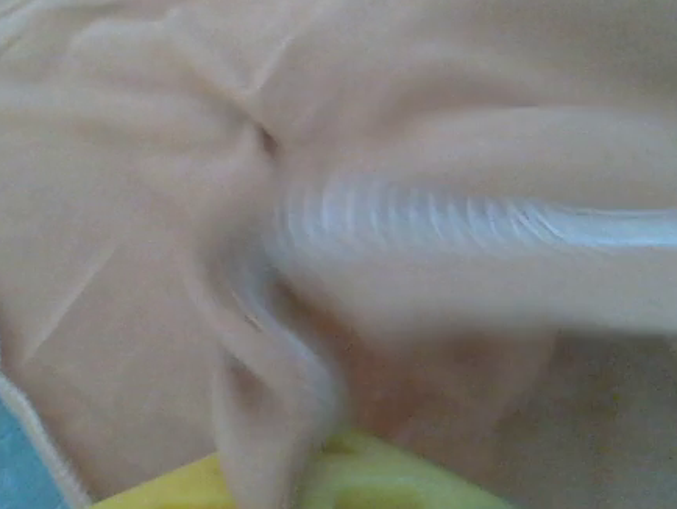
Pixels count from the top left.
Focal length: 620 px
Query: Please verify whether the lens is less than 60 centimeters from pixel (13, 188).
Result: yes
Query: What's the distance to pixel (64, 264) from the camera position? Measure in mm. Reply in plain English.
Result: Pixel (64, 264) lies at roughly 211 millimeters from the camera.
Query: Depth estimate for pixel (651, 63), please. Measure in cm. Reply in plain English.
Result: The depth of pixel (651, 63) is 20 centimeters.
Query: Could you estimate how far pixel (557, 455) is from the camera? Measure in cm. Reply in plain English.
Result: Pixel (557, 455) sits 17 centimeters from the camera.
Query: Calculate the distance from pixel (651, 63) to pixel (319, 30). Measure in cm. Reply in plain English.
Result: Pixel (319, 30) lies at a distance from pixel (651, 63) of about 11 centimeters.
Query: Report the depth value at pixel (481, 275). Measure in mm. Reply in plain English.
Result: The depth of pixel (481, 275) is 179 millimeters.
